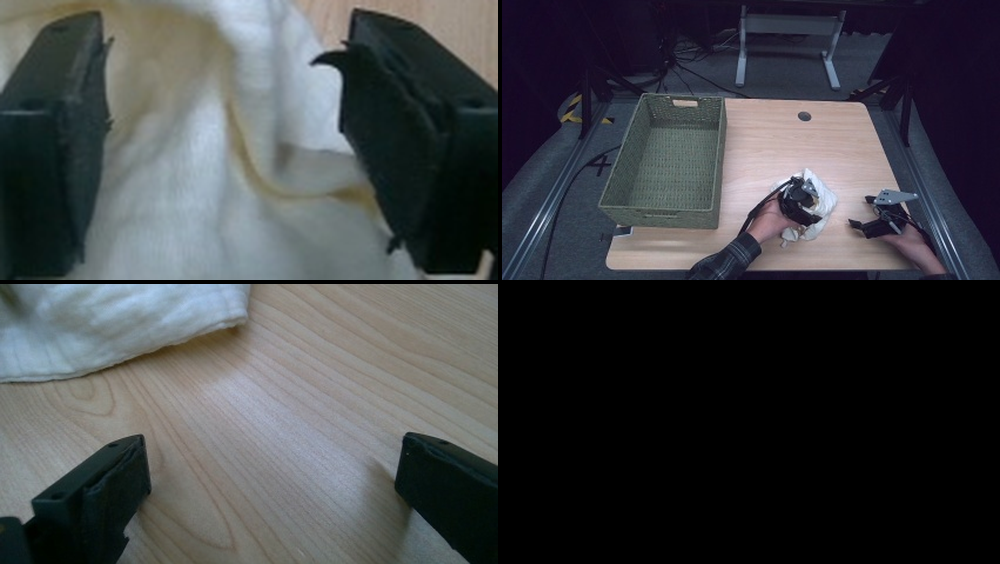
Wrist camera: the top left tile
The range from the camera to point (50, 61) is 84 millimetres.
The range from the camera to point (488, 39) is 160 millimetres.
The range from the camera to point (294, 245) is 107 millimetres.
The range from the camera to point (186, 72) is 110 millimetres.
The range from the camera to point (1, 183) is 75 millimetres.
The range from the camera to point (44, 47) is 88 millimetres.
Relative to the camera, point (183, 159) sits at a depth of 104 millimetres.
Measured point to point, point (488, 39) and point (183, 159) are 97 millimetres apart.
